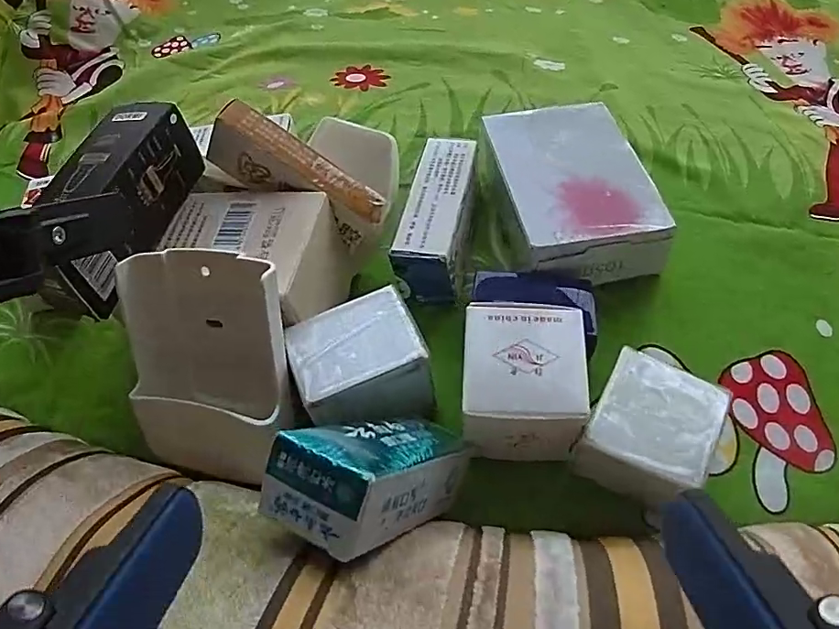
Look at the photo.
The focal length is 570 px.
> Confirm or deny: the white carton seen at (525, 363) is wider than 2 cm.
Yep.
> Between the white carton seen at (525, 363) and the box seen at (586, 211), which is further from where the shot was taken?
The box.
